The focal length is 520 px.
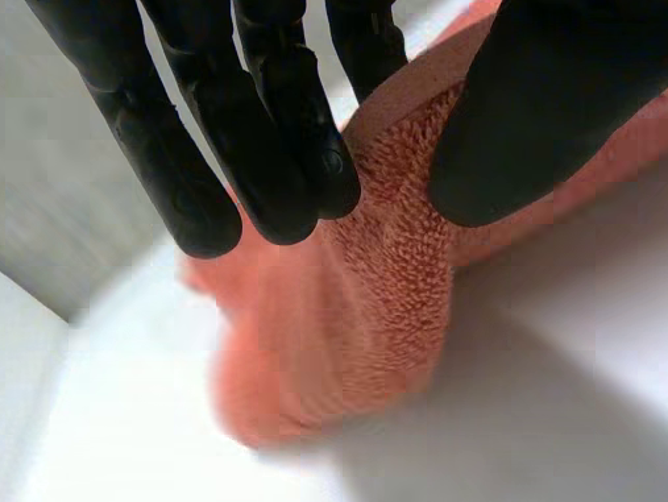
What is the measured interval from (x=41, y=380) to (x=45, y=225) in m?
0.199

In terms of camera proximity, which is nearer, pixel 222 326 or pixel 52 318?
pixel 222 326

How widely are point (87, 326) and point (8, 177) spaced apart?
0.677 feet

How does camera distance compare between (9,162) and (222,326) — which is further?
(9,162)

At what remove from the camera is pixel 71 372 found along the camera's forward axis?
58.9 cm

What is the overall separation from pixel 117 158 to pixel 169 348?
301mm

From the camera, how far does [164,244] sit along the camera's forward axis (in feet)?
2.279

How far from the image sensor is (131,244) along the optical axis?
0.684 metres

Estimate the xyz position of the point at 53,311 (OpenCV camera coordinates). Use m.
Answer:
(-0.357, 0.077, 0.662)

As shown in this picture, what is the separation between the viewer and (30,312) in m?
0.624

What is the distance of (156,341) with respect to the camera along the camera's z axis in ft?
1.621

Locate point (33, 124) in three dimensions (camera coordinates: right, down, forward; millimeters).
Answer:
(-353, -149, 610)

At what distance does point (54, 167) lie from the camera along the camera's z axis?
0.630 metres

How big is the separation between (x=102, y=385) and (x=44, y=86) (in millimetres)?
355

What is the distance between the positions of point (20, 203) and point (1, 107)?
11.3 centimetres

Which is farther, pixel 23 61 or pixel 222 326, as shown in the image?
pixel 23 61

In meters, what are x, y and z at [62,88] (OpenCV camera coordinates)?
(-0.317, -0.190, 0.606)

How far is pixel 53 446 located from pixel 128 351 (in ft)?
0.342

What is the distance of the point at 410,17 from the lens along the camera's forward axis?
0.697 m

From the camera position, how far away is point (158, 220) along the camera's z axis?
27.00 inches

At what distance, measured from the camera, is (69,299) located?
0.683 m
